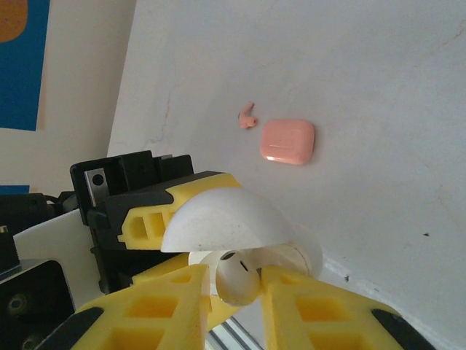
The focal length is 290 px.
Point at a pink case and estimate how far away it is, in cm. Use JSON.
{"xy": [287, 141], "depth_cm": 28.6}
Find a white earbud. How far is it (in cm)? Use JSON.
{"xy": [237, 278], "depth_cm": 8.6}
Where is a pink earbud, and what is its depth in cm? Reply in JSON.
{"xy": [248, 117], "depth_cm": 33.7}
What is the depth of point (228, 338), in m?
0.363
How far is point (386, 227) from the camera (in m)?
0.239
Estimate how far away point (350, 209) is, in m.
0.260
